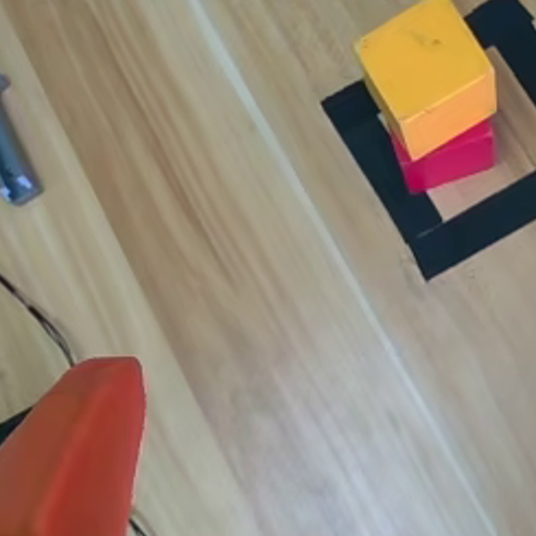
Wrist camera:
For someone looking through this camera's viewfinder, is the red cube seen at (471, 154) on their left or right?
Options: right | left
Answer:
right
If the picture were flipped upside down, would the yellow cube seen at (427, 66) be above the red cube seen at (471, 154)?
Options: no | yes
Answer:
no
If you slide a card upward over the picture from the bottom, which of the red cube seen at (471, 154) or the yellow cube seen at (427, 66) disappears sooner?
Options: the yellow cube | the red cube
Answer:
the red cube
